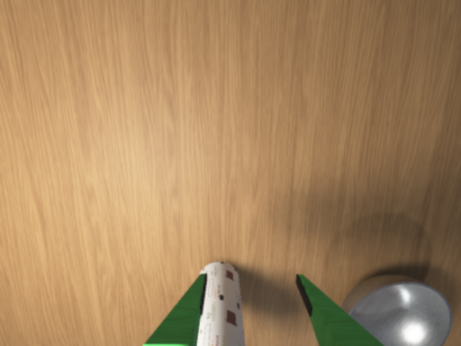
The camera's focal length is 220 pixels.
Teleop question: on the wrist feed, do I drive up or down to aim at the can at (221,307)?
down
the bowl at (400,311) less than 50cm from the end effector fingertips
yes
How much distance separates the camera from the can at (221,307) in centimeters? Leave out the unit.
21.2
